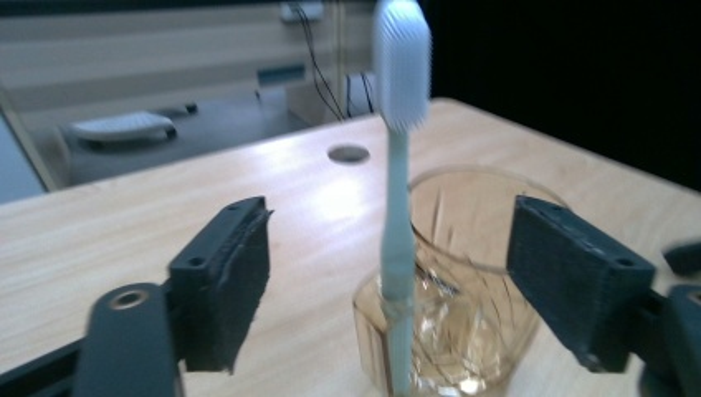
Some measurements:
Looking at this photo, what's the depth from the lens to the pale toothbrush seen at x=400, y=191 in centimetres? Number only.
11.2
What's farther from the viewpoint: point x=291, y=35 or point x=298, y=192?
point x=291, y=35
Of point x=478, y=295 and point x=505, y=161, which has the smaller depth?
point x=478, y=295
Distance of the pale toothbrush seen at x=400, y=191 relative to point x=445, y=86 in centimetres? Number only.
161.9
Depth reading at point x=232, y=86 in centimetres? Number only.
145.0
